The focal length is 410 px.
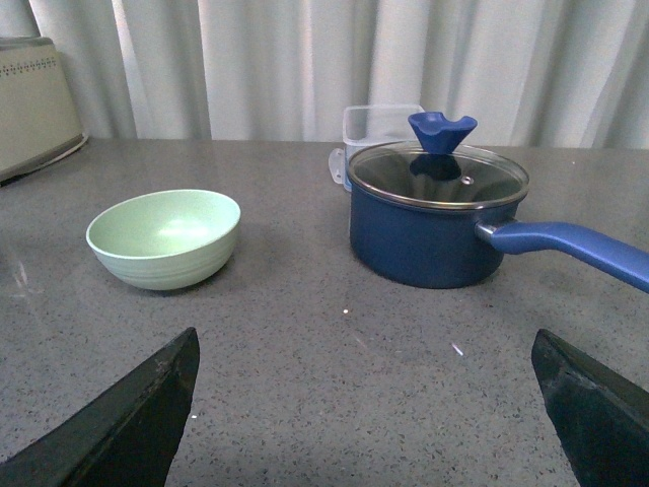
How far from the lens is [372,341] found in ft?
1.050

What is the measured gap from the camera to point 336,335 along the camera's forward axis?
0.325 m

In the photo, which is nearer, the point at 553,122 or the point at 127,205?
the point at 127,205

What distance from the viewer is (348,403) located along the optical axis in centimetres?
27.0

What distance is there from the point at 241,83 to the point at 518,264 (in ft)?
1.874

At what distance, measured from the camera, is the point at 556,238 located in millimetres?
279

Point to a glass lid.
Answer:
[439, 175]

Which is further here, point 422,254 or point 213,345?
point 422,254

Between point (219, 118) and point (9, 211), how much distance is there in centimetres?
38.3

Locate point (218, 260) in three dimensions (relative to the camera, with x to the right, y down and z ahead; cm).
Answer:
(-9.6, 1.1, 36.6)

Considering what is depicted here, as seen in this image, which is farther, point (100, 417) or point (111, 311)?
point (111, 311)

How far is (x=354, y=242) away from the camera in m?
0.419

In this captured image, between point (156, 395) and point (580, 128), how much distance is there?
87.2cm

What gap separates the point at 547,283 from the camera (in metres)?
0.387

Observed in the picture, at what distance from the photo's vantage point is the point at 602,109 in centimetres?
72.6

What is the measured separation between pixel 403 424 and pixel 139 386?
0.709 feet

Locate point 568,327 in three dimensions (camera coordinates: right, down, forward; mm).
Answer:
(204, 66, 335)

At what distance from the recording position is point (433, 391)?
278mm
